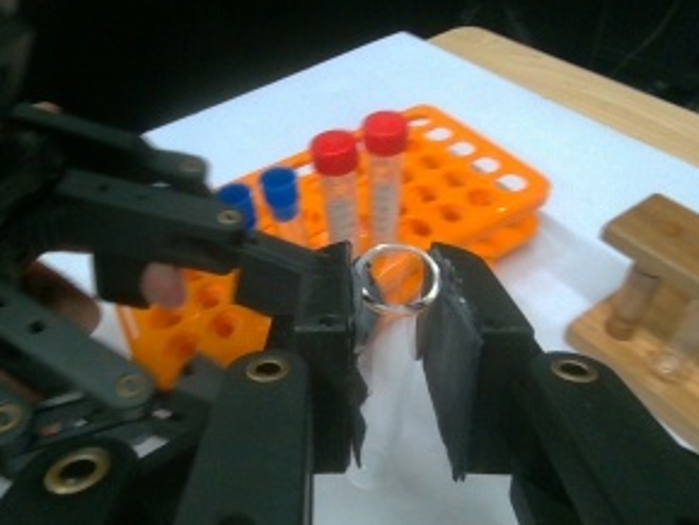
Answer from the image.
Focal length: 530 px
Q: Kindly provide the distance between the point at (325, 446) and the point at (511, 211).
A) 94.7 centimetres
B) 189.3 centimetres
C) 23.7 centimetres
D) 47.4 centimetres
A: C
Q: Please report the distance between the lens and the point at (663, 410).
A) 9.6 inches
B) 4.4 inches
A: A
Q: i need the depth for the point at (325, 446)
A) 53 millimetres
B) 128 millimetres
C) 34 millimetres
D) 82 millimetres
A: D
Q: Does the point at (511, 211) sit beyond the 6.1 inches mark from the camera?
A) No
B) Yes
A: B
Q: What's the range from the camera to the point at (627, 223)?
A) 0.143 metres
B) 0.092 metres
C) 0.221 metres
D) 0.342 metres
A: C
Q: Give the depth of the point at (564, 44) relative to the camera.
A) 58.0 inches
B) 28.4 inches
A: A
